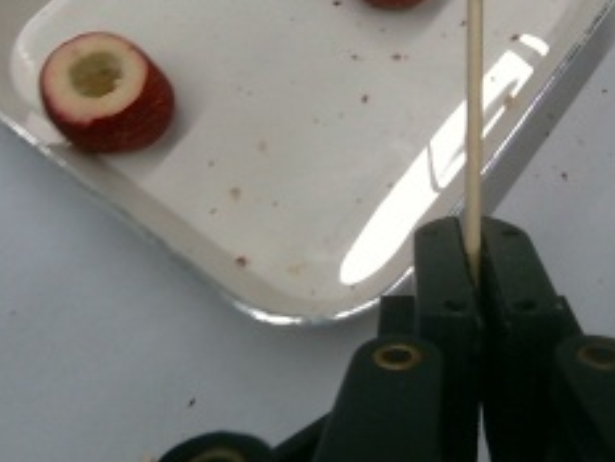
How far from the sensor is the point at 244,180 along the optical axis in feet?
0.520

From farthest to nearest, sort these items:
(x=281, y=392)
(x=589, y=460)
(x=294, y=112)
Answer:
1. (x=294, y=112)
2. (x=281, y=392)
3. (x=589, y=460)

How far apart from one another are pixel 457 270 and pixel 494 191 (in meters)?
0.072

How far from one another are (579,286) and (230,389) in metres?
0.090

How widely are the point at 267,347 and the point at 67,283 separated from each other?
5.6 cm

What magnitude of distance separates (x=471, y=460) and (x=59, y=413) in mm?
111

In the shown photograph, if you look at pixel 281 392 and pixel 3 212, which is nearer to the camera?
pixel 281 392

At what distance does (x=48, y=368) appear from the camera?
155mm

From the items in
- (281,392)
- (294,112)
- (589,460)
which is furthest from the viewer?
(294,112)

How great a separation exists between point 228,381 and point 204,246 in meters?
0.034

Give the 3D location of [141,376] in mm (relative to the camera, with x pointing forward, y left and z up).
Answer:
(150, 40, -36)

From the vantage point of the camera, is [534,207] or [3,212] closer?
[534,207]

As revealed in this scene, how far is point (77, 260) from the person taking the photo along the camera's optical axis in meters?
0.163

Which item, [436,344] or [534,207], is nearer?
[436,344]

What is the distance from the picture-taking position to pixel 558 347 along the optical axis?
0.067 metres

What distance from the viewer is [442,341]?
0.074 meters

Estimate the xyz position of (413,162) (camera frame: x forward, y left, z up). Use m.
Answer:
(0.152, -0.029, 0.018)

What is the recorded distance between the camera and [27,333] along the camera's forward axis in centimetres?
15.9

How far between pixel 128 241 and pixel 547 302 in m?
0.119

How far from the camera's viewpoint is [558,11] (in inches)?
6.27

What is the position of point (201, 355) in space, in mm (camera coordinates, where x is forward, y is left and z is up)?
(148, 25, -31)

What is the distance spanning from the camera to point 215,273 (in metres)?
0.144

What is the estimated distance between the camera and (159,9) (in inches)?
7.15
